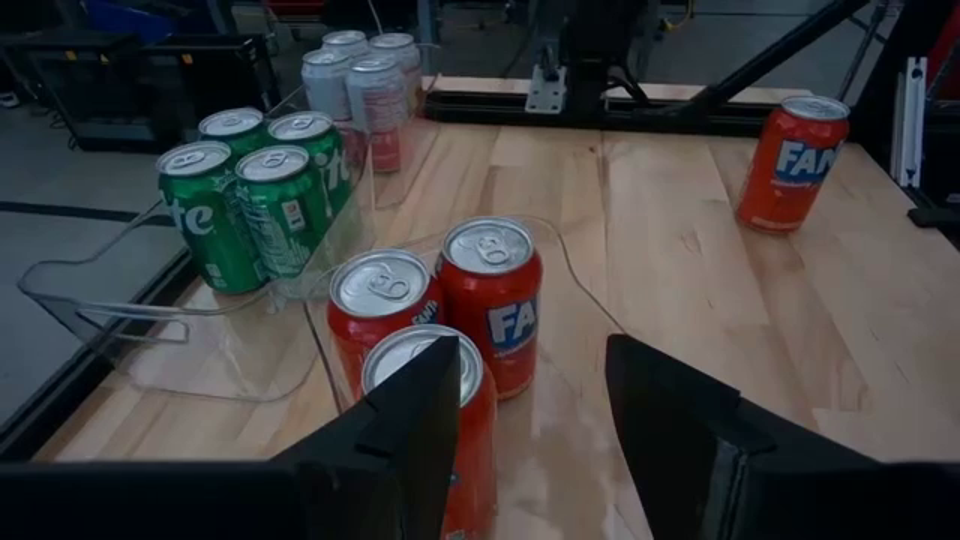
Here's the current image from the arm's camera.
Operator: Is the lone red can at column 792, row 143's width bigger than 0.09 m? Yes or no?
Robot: No.
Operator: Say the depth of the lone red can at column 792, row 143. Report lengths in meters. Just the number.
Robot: 0.430
